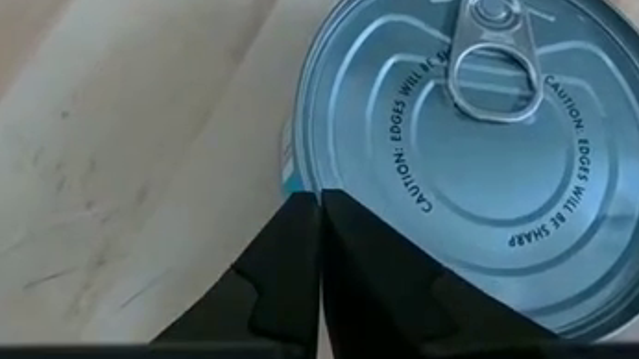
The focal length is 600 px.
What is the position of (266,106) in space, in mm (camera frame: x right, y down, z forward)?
(-14, -19, 151)

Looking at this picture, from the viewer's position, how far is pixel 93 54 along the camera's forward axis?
14.6 centimetres

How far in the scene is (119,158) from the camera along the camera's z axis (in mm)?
141

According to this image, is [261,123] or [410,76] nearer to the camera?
[410,76]

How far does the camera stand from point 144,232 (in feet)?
0.46

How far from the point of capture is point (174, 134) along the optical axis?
0.14 m

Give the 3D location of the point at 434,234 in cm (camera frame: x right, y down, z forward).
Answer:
(2.2, 1.0, 12.2)

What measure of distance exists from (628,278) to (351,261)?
2.89 inches

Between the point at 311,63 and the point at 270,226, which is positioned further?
the point at 311,63

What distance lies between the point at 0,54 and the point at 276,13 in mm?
71

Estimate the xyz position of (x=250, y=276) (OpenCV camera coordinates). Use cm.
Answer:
(-0.8, 1.1, 7.3)

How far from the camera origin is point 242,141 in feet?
0.49

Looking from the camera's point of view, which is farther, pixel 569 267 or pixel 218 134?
pixel 218 134

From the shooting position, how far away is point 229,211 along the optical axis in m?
0.14

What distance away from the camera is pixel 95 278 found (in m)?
0.14

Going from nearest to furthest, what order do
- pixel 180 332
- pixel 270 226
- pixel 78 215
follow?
pixel 180 332 → pixel 270 226 → pixel 78 215

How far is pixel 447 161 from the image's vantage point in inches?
4.92

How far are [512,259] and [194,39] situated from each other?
0.300 ft

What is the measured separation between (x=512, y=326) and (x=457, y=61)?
0.07 meters

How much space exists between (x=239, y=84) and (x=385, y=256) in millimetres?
84

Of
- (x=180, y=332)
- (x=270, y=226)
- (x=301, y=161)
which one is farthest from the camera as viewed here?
(x=301, y=161)

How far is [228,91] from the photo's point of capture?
150 mm
